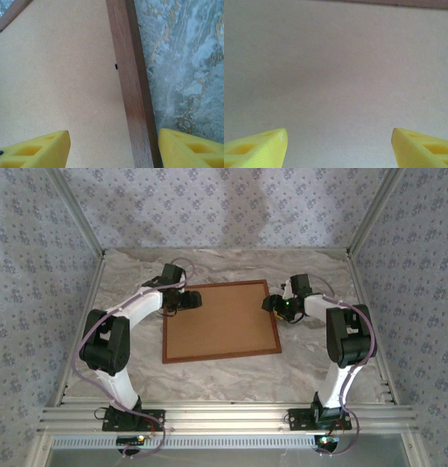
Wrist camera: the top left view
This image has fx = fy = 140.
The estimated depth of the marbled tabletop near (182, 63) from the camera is 3.4 in.
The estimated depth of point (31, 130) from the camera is 8.0 in.
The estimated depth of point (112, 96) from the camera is 4.6 in.
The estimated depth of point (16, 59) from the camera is 7.8 in.
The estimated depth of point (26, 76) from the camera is 7.5 in.
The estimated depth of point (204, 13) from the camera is 3.1 in.
